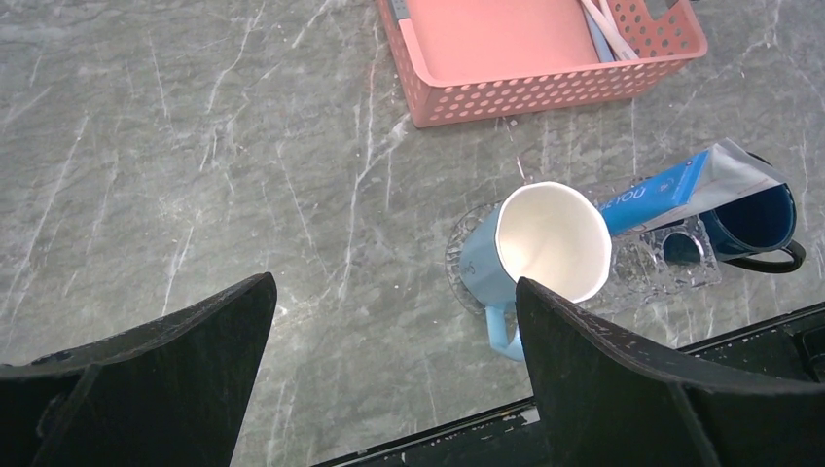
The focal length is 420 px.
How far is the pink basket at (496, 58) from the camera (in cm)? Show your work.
Physical size ≈ 27.9 cm
Edges: (396, 63), (686, 63)
Apparent size = 686 − 396 = 290 px
Distance = focal length × physical size ÷ apparent size = 420 × 27.9 ÷ 290 = 40.4 cm
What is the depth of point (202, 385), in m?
0.10
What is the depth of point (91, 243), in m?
0.32
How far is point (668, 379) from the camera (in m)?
0.06
